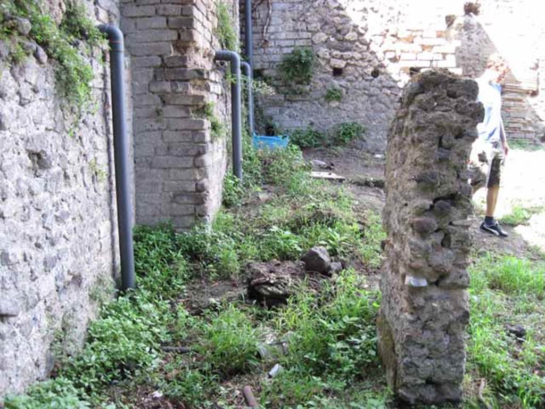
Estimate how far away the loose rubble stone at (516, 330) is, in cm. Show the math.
Opposite edges: (507, 329), (526, 333)
Real size ≈ 14.5 cm
Size in pixels = √((526 - 507)² + (333 - 329)²) = 19 px
Focal length ≈ 480 px
Distance from the camera = focal length · real size / size in pixels = 480 · 14.5 / 19 = 366.3 cm
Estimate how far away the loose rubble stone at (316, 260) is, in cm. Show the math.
Opposite edges: (301, 259), (330, 259)
Real size ≈ 26.6 cm
Size in pixels = 330 - 301 = 29 px
Distance from the camera = focal length · real size / size in pixels = 480 · 26.6 / 29 = 440.3 cm
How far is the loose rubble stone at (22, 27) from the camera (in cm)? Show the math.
Opposite edges: (23, 17), (23, 35)
Real size ≈ 9.2 cm
Size in pixels = 35 - 17 = 18 px
Distance from the camera = focal length · real size / size in pixels = 480 · 9.2 / 18 = 245.3 cm
